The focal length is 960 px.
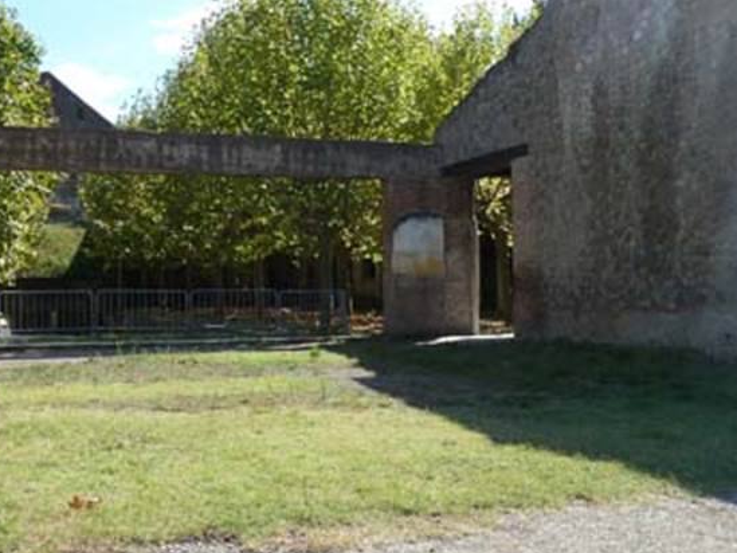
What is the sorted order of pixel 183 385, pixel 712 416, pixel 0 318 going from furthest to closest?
pixel 0 318 > pixel 183 385 > pixel 712 416

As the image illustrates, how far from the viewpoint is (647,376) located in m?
13.0

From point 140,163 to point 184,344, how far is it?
3.78 m

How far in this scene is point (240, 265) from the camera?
33.7 meters

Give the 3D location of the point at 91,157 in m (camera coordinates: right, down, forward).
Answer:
(-5.24, -2.25, 17.77)

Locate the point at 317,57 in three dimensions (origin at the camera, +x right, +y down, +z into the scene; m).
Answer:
(-1.35, -5.71, 24.87)

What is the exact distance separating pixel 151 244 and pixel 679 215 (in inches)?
831

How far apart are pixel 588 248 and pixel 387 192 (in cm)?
501

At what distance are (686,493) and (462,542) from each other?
1965mm

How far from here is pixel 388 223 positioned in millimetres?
20866

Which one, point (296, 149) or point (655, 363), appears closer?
point (655, 363)

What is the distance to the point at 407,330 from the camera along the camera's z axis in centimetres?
2062

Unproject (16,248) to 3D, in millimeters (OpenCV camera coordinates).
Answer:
(-9268, -729, 24537)

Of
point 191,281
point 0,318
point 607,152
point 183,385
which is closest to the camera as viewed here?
point 183,385

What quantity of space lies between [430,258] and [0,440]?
47.3 feet

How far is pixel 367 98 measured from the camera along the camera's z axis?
25205 mm

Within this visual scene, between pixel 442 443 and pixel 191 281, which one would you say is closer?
pixel 442 443

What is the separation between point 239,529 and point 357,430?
336 cm

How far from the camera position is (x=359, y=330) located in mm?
26574

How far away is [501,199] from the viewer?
29.5m

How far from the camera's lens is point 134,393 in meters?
10.7

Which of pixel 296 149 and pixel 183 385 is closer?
pixel 183 385

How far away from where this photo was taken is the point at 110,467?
242 inches
